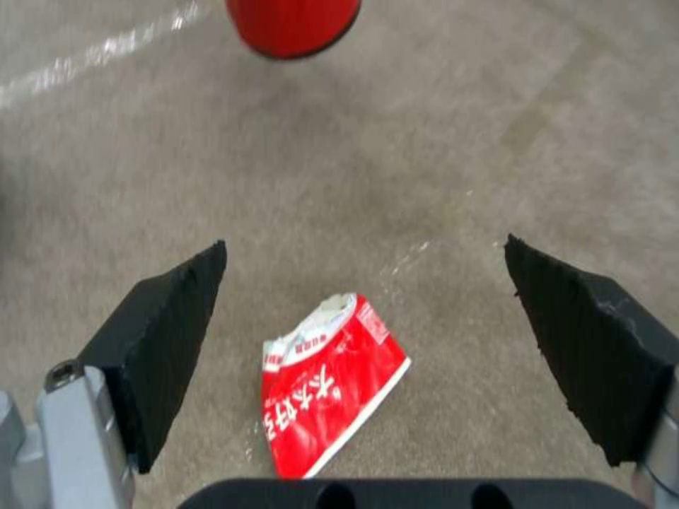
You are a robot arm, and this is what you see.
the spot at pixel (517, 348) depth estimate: 39.1 centimeters
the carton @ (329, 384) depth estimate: 32.1 centimeters
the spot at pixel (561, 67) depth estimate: 66.6 centimeters
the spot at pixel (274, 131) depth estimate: 52.3 centimeters
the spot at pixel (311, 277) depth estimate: 41.4 centimeters
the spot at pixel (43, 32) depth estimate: 57.7 centimeters
